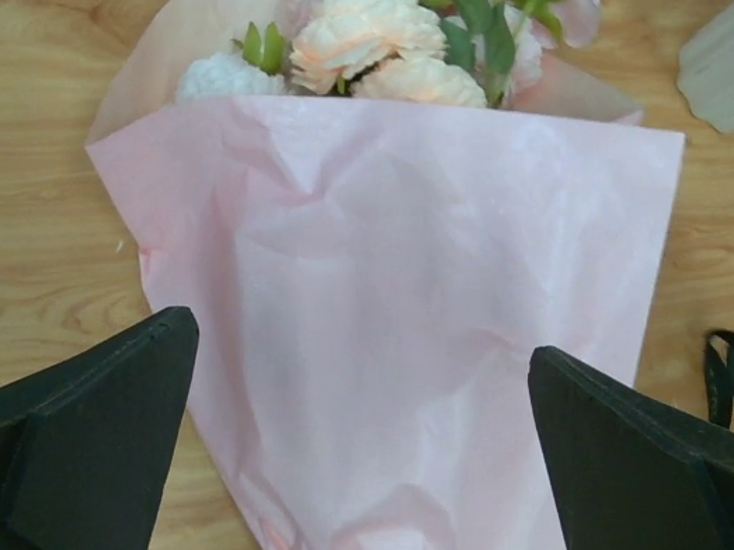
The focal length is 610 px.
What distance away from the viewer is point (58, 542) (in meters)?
0.086

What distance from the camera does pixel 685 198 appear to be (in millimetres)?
409

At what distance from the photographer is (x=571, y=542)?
0.120 m

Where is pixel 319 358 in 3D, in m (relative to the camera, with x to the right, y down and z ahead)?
(-0.022, 0.038, 0.274)

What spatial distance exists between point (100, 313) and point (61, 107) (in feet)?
0.391

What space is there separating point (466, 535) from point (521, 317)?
0.102 m

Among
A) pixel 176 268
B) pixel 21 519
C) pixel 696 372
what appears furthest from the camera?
pixel 696 372

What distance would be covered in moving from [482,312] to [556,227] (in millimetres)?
50

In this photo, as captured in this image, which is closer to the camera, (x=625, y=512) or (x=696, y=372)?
(x=625, y=512)

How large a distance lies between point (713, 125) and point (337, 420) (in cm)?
34.1

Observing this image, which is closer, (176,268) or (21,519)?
(21,519)

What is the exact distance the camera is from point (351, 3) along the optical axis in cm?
29.9

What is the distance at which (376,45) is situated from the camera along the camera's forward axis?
0.300 m

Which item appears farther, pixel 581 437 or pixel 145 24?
pixel 145 24

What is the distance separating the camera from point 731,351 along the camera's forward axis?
393mm

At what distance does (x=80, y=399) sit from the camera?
9.6cm

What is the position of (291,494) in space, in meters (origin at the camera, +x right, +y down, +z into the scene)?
(-0.034, 0.098, 0.268)

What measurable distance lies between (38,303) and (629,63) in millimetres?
404

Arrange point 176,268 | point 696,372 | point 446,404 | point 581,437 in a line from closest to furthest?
point 581,437
point 446,404
point 176,268
point 696,372

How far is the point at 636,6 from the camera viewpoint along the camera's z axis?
43.4 cm

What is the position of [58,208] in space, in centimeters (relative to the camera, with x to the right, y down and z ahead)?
(-16.7, -3.6, 32.3)

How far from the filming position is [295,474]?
0.268 metres

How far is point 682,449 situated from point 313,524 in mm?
213
